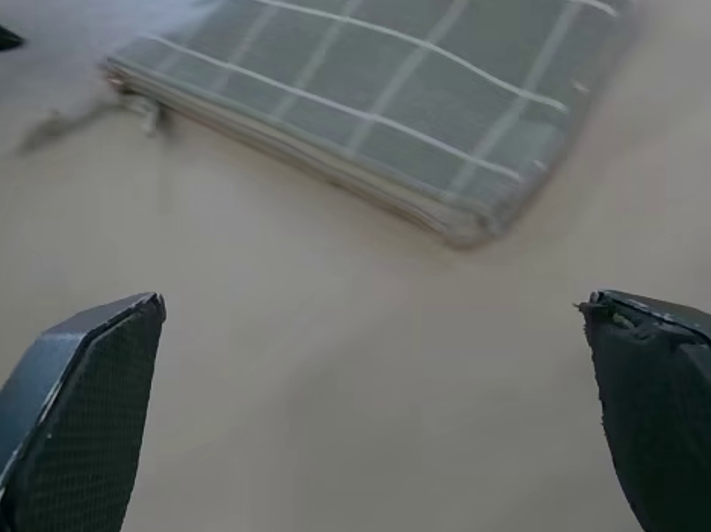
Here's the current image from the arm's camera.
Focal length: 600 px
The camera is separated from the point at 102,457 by 0.071 m.
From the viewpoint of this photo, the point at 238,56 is 0.255 m away.
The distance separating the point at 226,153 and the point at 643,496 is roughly 0.207 m.
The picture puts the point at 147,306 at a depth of 0.093 m.
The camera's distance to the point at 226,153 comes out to 0.249 m.
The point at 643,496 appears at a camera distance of 0.082 m.
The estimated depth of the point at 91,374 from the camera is 0.069 m.
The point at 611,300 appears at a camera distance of 0.097 m.
